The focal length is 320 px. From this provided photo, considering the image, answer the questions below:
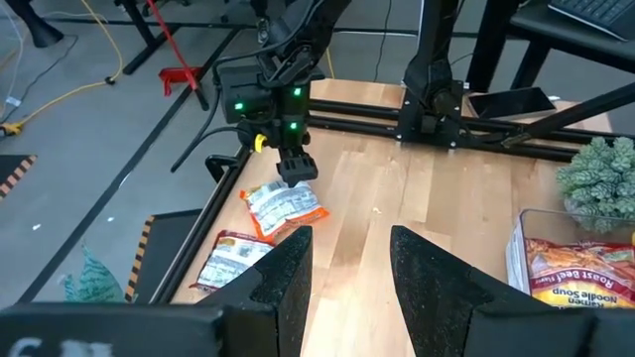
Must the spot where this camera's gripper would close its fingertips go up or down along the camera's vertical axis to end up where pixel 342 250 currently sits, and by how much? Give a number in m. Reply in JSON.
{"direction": "down", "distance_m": 0.099}

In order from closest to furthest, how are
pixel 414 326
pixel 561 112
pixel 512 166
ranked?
pixel 414 326 < pixel 561 112 < pixel 512 166

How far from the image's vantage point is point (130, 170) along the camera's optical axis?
1924 millimetres

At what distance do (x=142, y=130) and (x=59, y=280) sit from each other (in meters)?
1.016

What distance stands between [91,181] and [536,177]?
219.7cm

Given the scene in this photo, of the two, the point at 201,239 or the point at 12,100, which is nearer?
the point at 201,239

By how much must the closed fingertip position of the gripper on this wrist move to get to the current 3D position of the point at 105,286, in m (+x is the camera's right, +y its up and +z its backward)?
(-0.265, -0.105, -0.268)

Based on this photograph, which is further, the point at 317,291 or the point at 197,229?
the point at 197,229

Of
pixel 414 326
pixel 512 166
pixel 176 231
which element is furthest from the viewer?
pixel 176 231

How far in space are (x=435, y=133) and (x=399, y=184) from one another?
0.443ft

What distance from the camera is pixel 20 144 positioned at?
7.179ft

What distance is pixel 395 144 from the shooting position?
684mm

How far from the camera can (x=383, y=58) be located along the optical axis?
234.0 centimetres

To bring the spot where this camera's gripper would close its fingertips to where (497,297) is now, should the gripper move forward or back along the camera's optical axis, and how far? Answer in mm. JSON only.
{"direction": "back", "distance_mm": 49}

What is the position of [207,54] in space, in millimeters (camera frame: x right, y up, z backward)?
(-930, 1058, -2640)

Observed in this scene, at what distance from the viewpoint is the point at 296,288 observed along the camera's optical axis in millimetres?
74

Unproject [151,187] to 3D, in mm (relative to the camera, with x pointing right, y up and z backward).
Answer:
(-962, -34, -1818)

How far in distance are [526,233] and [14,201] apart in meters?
2.540

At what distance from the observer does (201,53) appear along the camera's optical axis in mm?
2660

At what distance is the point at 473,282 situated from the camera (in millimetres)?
67

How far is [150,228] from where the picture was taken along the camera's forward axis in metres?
1.504

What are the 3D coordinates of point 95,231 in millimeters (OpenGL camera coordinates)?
(-1189, -263, -1684)

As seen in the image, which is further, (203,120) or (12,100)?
(12,100)

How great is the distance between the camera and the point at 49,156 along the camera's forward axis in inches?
81.97

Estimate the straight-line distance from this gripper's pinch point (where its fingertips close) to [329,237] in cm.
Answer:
46.9

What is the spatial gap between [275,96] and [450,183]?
36.9 cm

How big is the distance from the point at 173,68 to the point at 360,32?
1506mm
